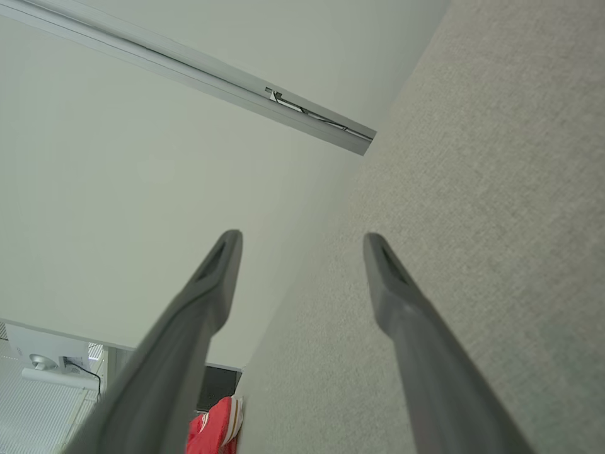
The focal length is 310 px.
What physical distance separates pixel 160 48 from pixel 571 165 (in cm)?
66.5

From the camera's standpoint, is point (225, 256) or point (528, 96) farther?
point (528, 96)

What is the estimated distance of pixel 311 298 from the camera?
387 mm

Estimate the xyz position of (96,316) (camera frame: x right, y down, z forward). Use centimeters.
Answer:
(-68.8, 29.8, 102.8)

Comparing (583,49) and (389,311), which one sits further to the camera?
(583,49)

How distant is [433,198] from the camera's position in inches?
8.71

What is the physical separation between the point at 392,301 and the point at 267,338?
51.3 cm

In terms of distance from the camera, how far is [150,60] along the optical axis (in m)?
0.584

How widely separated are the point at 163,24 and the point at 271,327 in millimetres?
581

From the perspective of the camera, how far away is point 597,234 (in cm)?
12.0

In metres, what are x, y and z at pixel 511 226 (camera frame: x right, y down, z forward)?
(0.108, -0.001, 0.157)

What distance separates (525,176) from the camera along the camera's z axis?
15.7 cm

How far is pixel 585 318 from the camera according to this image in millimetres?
116

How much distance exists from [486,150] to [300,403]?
29.1 cm

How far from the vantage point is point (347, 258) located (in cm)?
32.4

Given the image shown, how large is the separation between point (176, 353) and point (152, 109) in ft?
2.280

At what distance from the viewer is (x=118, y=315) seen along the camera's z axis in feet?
3.376

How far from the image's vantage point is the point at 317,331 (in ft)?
1.106

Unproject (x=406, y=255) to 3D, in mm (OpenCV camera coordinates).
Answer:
(77, 21, 229)

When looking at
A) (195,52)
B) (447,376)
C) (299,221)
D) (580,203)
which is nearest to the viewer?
(447,376)

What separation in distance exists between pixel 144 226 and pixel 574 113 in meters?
0.870

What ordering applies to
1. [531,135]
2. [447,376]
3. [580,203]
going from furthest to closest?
[531,135]
[580,203]
[447,376]

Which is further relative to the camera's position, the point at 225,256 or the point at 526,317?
the point at 526,317
